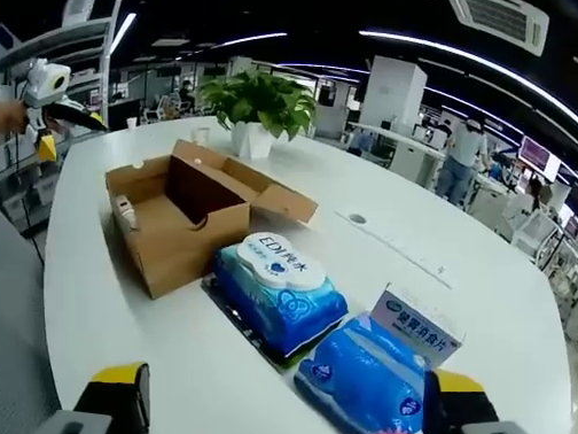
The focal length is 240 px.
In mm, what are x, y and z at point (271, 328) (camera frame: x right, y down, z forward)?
(-17, 107, 215)

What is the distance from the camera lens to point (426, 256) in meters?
0.44

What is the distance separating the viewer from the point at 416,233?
52.3 cm

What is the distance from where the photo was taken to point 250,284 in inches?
9.28

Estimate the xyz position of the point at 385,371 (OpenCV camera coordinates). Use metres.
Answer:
(0.081, 0.123, 0.158)

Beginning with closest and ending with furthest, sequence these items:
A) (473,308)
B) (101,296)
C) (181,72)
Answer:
(101,296), (473,308), (181,72)

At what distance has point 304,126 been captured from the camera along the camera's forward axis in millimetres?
714

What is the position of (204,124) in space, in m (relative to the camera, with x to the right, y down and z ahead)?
(-0.520, -0.600, 1.391)

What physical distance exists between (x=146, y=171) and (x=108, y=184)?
101 millimetres

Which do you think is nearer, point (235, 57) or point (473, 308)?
point (473, 308)

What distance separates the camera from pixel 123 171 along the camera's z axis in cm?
40.2

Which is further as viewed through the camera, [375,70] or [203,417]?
[375,70]

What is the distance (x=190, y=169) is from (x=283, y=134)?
961 millimetres

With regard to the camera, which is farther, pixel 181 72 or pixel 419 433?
pixel 181 72

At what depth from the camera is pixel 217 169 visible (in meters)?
0.59

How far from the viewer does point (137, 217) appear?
40.2 cm

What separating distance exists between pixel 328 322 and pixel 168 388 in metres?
0.18

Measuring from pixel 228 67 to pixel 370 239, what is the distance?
704.5 centimetres

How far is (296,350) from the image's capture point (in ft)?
0.74

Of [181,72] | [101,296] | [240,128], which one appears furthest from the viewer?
[181,72]

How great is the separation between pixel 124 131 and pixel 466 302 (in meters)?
1.79

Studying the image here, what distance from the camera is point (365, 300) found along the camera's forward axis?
0.31 metres

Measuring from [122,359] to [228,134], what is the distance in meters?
1.11
